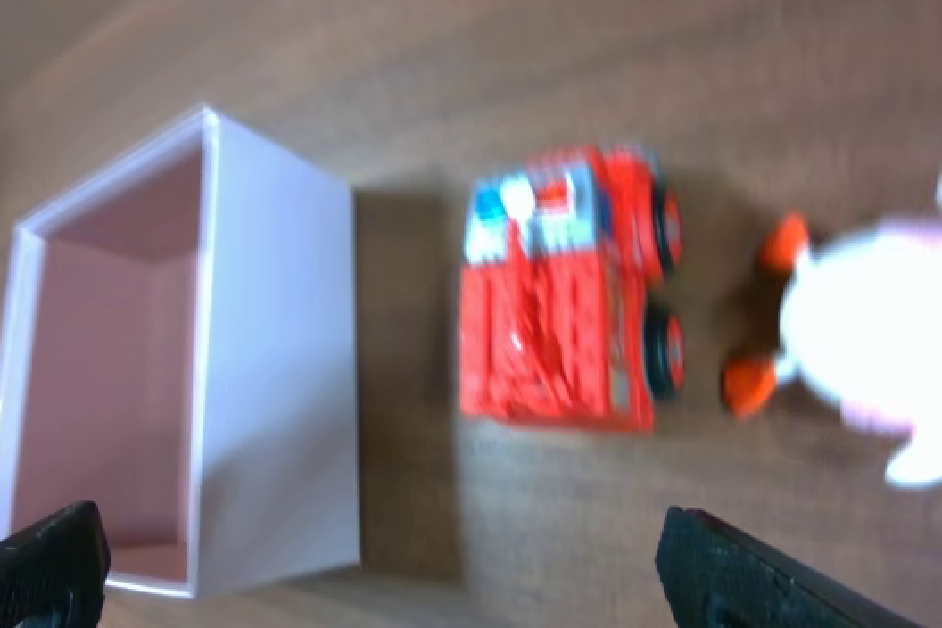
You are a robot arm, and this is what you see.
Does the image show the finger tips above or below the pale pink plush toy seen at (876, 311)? Below
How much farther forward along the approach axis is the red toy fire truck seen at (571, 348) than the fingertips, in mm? 69 millimetres
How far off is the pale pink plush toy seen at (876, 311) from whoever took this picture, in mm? 141 millimetres
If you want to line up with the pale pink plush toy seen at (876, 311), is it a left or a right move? Right
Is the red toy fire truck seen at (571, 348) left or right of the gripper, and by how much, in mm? Right: 47 millimetres
